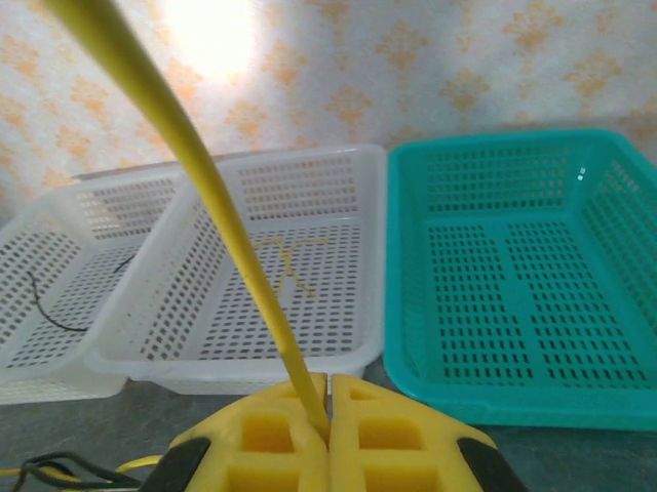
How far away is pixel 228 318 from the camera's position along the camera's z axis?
478mm

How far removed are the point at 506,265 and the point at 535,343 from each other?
10.8 cm

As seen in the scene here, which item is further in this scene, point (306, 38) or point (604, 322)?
point (306, 38)

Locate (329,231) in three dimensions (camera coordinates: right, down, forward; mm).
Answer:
(-5, -16, 570)

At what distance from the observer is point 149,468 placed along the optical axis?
358 mm

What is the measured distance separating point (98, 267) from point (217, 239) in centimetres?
21.0

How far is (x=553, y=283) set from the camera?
43.0 cm

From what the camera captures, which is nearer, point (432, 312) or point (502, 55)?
point (432, 312)

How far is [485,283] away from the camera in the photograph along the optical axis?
0.444 metres

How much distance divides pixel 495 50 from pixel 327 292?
13.35 inches

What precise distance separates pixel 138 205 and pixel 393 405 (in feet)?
2.077

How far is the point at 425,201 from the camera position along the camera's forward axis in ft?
1.741

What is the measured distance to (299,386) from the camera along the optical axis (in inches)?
2.80

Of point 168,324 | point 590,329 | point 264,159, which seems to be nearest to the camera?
point 590,329

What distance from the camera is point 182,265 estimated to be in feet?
1.552

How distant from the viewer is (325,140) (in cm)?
55.2

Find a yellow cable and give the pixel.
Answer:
(231, 236)

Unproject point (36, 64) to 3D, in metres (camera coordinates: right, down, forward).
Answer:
(-0.398, -0.241, 0.535)
